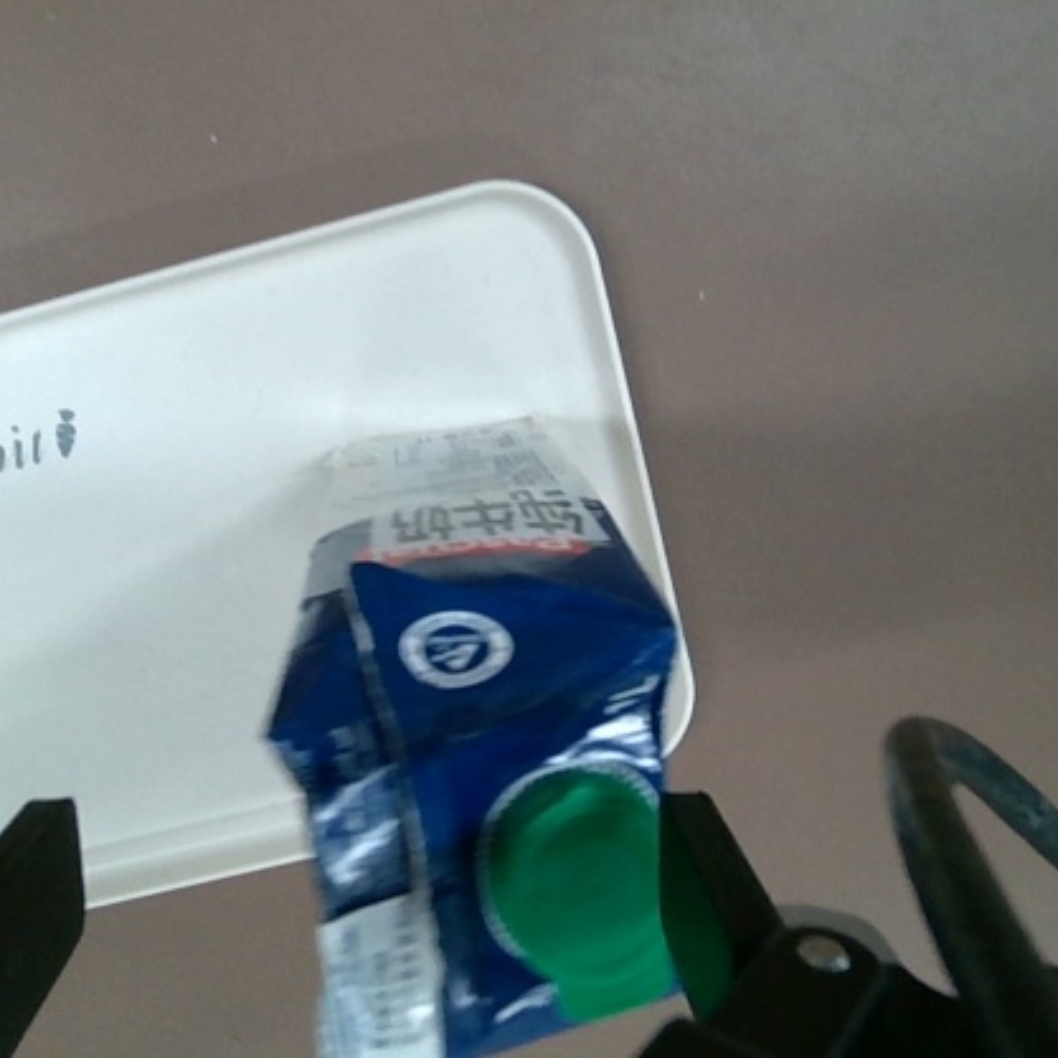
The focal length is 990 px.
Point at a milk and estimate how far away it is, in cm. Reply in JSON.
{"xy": [465, 777], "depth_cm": 15.7}
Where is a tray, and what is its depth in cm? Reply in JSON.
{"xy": [150, 577], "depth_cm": 35.2}
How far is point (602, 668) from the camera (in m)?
0.163
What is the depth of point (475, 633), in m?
0.166
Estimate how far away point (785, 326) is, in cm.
34.0
